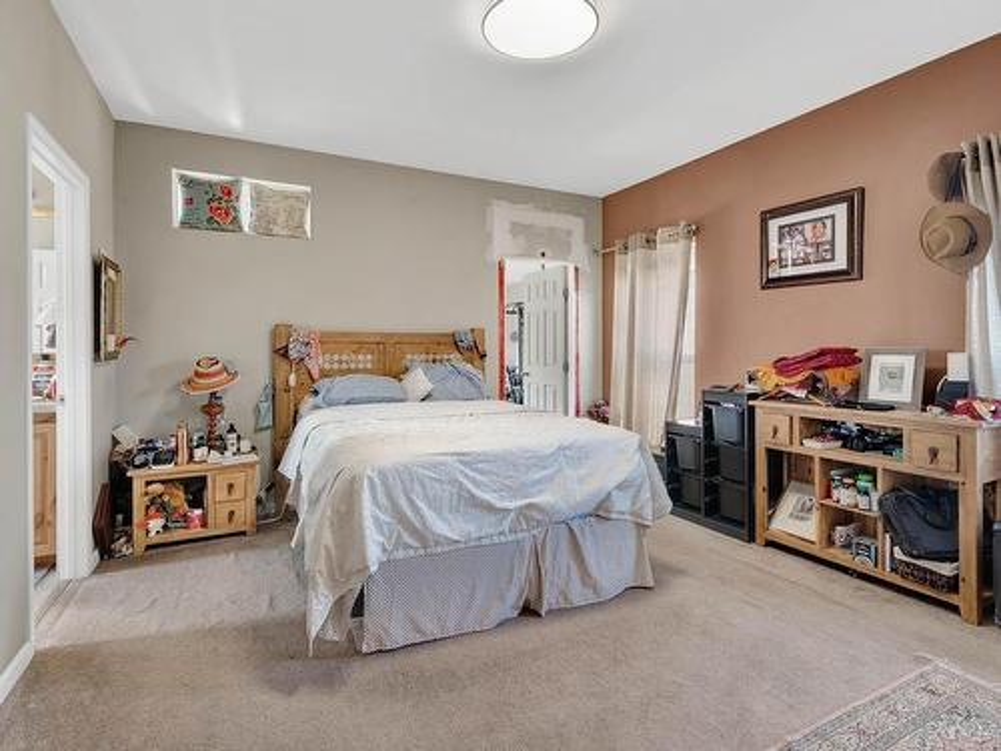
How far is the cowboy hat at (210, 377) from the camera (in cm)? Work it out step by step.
Opposite edges: (185, 377), (238, 376)
Real span ≈ 35.1 cm
Apparent span = √((238 - 185)² + (377 - 376)²) = 53 px
Focal length ≈ 550 px
Depth = focal length · real span / apparent span = 550 · 35.1 / 53 = 364.2 cm
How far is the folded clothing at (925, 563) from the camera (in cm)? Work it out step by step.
Opposite edges: (892, 554), (959, 572)
Real span ≈ 31.8 cm
Apparent span = √((959 - 892)² + (572 - 554)²) = 69 px
Depth = focal length · real span / apparent span = 550 · 31.8 / 69 = 253.5 cm
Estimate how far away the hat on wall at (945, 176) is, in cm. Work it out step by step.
Opposite edges: (945, 151), (945, 202)
Real span ≈ 25.2 cm
Apparent span = 202 - 151 = 51 px
Depth = focal length · real span / apparent span = 550 · 25.2 / 51 = 271.8 cm
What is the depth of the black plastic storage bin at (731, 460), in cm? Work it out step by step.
Opposite edges: (731, 444), (731, 480)
Real span ≈ 23.6 cm
Apparent span = 480 - 444 = 36 px
Depth = focal length · real span / apparent span = 550 · 23.6 / 36 = 360.6 cm
